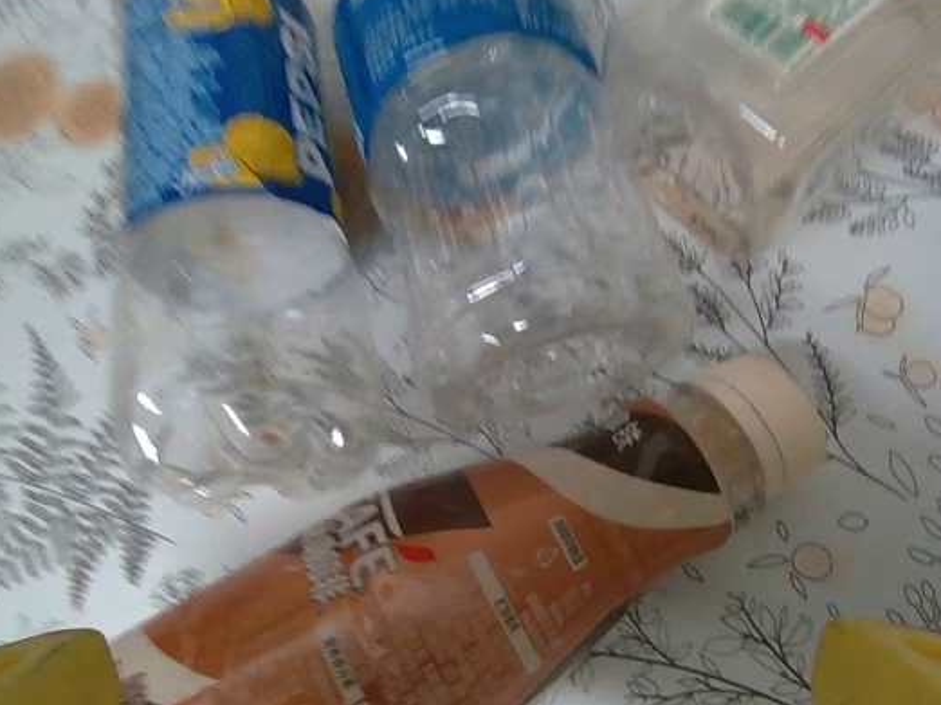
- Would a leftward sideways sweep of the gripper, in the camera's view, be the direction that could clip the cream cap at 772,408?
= no
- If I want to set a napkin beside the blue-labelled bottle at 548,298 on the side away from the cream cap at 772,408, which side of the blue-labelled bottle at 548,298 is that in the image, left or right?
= left
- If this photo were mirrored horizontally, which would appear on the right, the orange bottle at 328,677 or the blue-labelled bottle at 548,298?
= the orange bottle
